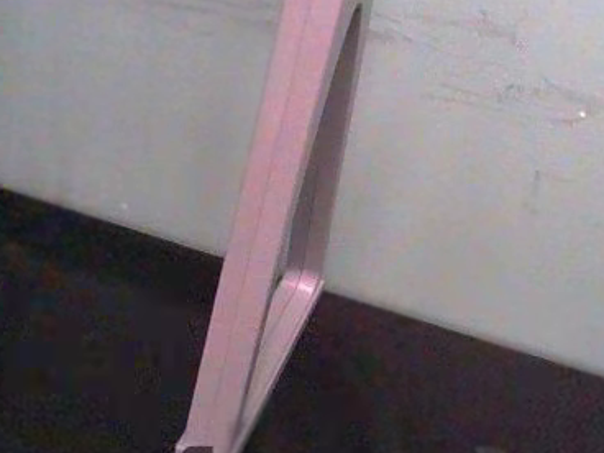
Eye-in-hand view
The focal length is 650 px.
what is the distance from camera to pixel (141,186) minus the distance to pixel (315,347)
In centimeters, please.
It's 6.8cm farther away.
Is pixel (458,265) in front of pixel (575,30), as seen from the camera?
No
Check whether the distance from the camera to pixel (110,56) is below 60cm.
Yes
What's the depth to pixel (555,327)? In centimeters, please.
Maybe 41.2cm.
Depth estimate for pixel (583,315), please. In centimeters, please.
Approximately 40.4cm.
